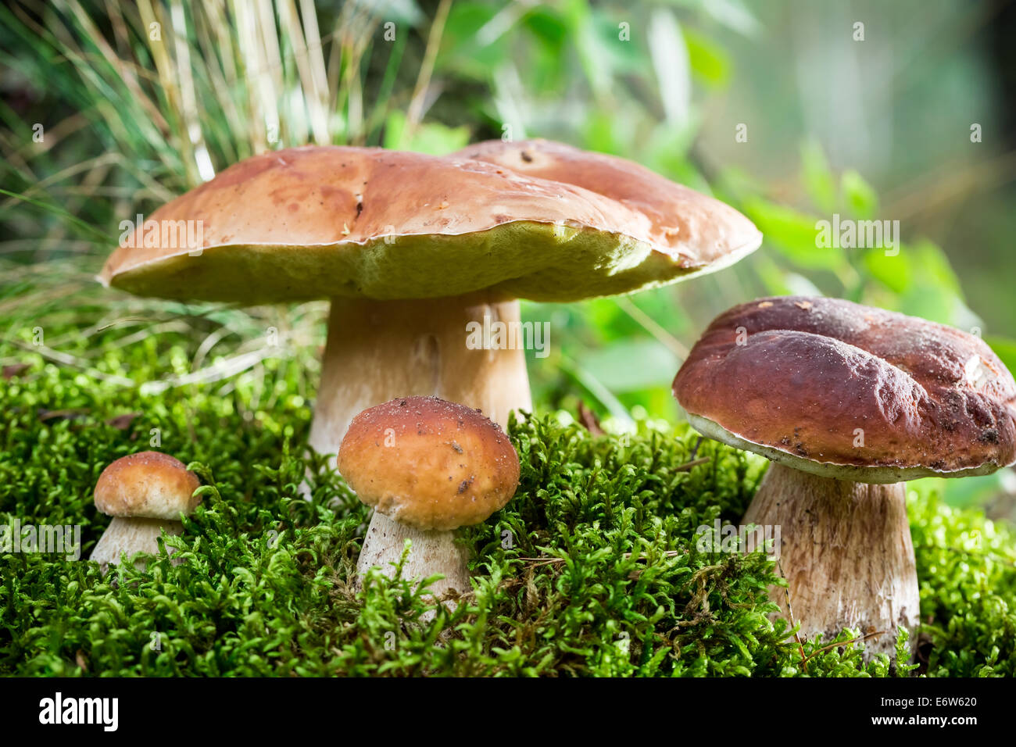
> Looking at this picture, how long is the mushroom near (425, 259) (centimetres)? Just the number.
18.1
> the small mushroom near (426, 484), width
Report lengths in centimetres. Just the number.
4.6
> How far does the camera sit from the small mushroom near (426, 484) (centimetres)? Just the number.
20.7
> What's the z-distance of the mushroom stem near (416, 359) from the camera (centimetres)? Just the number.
27.5
